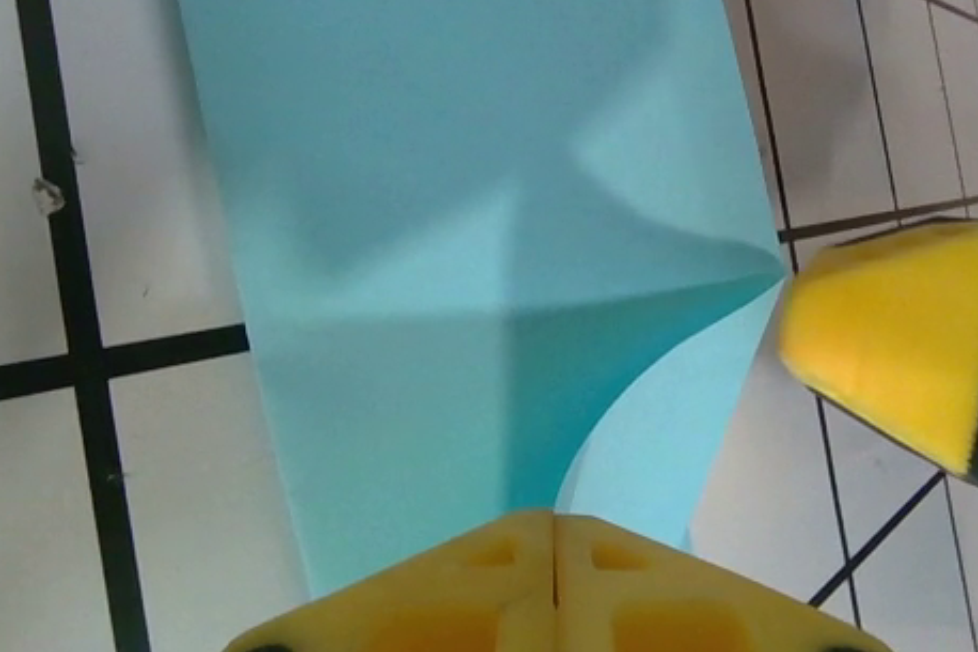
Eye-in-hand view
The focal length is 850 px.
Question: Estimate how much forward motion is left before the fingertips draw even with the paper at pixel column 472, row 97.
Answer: 7.4 cm

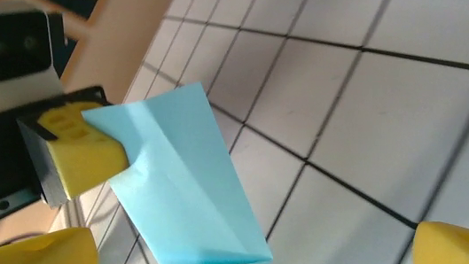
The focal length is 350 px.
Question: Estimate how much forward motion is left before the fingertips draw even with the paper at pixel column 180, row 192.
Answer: 7.3 cm

